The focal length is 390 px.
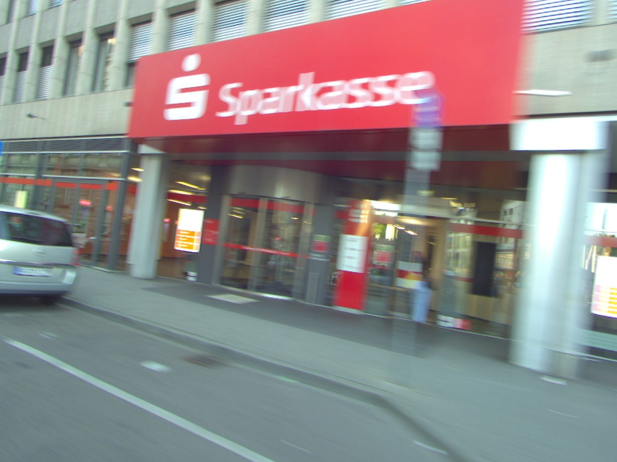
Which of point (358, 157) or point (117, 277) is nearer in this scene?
point (358, 157)

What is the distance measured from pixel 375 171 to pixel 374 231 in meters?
1.83

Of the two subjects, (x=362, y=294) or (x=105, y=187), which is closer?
(x=362, y=294)

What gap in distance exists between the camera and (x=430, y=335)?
8.27 meters

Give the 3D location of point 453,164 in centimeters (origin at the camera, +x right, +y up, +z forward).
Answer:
(286, 127, 810)

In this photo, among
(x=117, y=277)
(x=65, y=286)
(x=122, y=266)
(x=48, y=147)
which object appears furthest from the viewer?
(x=48, y=147)

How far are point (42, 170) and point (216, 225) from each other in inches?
277

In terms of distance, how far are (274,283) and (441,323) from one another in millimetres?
6977

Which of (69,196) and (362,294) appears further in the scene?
(69,196)

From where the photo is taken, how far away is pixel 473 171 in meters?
8.44

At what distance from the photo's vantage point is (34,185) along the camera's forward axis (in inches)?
523

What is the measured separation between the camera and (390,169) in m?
9.00

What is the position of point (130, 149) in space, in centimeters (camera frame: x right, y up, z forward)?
(-525, 230, 1132)

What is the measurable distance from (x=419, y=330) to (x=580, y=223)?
12.4ft

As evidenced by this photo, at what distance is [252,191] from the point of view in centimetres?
1056

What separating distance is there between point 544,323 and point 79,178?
12708mm

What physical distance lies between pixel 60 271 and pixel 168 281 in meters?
4.64

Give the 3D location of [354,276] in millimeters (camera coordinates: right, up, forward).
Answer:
(1136, -1110, 9907)

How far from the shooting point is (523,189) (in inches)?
376

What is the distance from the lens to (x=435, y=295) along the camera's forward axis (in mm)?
13440

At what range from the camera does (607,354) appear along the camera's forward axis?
9027 millimetres

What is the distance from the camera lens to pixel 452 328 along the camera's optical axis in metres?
9.64

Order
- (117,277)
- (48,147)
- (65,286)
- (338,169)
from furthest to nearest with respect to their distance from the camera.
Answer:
(48,147), (117,277), (338,169), (65,286)
